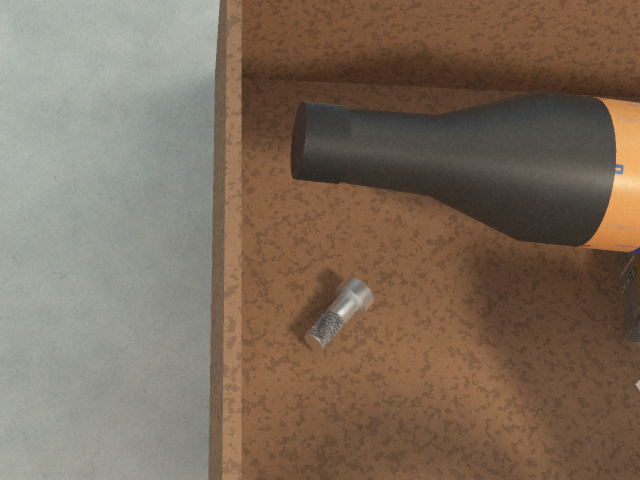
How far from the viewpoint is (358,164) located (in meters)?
0.44

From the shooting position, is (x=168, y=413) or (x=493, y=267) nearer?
(x=168, y=413)

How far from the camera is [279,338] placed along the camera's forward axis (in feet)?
1.61

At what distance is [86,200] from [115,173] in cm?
1.9

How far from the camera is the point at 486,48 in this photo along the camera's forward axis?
1.812 ft

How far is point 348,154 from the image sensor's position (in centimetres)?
44.0

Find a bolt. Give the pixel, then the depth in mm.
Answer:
(340,312), 488 mm

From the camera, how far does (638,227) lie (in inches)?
17.92

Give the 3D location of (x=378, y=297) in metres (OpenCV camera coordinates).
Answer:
(0.025, 0.025, 0.508)

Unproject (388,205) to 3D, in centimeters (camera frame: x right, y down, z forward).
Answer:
(3.1, -1.6, 53.5)

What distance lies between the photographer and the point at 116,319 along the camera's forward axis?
1.611 ft

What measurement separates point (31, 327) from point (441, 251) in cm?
17.9

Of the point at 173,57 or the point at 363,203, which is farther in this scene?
the point at 173,57

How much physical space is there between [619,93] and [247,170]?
0.627ft

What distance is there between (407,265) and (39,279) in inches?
6.20

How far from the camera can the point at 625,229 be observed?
0.46m

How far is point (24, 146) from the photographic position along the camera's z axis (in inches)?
20.94

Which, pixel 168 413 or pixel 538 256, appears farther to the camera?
pixel 538 256
